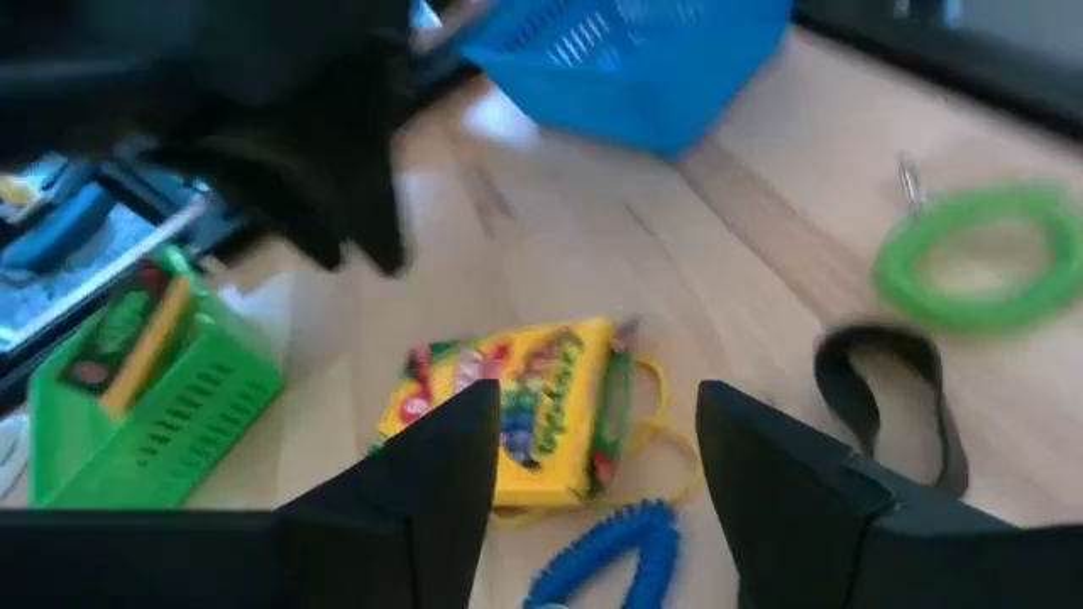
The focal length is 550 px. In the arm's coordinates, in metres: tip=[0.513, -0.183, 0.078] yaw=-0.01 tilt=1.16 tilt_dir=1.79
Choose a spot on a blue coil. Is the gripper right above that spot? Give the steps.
Blue coil: pixel (640, 526)
Going straight down, the gripper lands at: (703, 537)
Offset right in the picture ≈ -0.016 m
Offset up in the picture ≈ 0.004 m
Picture right, in the arm's axes = (cos(yaw), sin(yaw)) = (cos(-0.01), sin(-0.01)) = (1.000, -0.010)
Picture up, in the arm's axes = (-sin(yaw), cos(yaw)) = (0.010, 1.000)
Move = offset right × picture right + offset up × picture up = -0.016 × (1.000, -0.010) + 0.004 × (0.010, 1.000) = (-0.016, 0.004) m
Target = tip + move = (0.513, -0.183) + (-0.016, 0.004) = (0.497, -0.179) m
Distance to move = √((-0.016)² + 0.004²) = 0.016 m
Lined up (within 0.02 m)? 0.016 < 0.02, so yes
